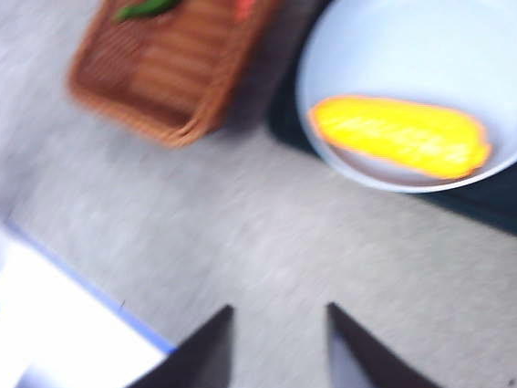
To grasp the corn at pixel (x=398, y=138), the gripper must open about 4.6 cm.
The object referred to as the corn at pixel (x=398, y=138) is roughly 13.9 cm long.
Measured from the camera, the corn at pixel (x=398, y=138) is 30.1 cm away.
